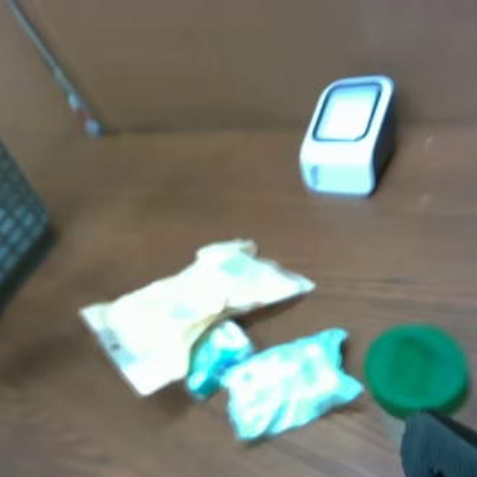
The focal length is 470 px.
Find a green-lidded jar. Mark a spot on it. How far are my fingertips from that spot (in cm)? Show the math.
Where the fingertips would meet: at (179, 430), depth ~ 9.5 cm
Green-lidded jar: at (418, 373), depth ~ 31.2 cm
Ahead = object depth - fingertip depth = 31.2 - 9.5 = 21.7 cm
Right of the fingertips ~ 15.9 cm
Down from the fingertips ~ 4.2 cm
Straight-line distance = sqrt(ahead**2 + right**2 + down**2) = sqrt(21.7**2 + 15.9**2 + 4.2**2) = 27.2 cm
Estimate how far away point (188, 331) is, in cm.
47.8
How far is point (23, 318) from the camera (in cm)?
71.6
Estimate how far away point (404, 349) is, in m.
0.328
